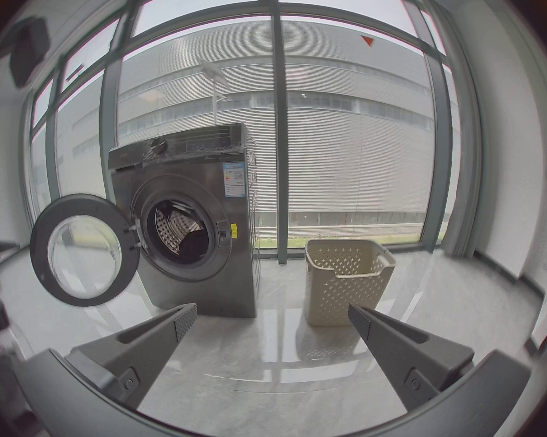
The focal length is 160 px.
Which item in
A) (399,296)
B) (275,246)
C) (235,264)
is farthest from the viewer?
(275,246)

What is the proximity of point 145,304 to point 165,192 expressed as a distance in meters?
0.710

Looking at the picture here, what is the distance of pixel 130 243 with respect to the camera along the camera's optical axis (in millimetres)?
504

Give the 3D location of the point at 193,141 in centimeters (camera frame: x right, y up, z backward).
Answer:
(-24.8, 24.4, -45.0)

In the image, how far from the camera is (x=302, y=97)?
0.909m

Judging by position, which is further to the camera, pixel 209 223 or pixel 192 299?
pixel 192 299

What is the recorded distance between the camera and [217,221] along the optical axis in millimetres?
542

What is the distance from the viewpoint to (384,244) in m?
1.311

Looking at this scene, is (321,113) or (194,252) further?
(321,113)

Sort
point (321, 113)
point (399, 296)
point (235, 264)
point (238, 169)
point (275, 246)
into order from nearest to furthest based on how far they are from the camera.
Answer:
point (238, 169) < point (235, 264) < point (399, 296) < point (321, 113) < point (275, 246)

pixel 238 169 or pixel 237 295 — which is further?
pixel 237 295

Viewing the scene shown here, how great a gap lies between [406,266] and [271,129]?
145.2cm

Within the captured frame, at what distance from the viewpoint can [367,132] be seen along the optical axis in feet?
3.260

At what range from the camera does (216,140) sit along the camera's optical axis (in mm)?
452

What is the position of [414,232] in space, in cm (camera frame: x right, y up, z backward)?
(136.9, -12.4, -127.6)

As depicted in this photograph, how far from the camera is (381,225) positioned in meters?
1.237

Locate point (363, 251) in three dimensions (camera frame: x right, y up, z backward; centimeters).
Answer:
(45.9, -16.7, -76.0)

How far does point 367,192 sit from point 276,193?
27.33 inches

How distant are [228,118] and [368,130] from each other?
0.997m

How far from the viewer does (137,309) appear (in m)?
0.651

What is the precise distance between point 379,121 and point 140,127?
1.845m

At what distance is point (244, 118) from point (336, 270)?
3.640ft

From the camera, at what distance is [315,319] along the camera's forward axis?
636mm
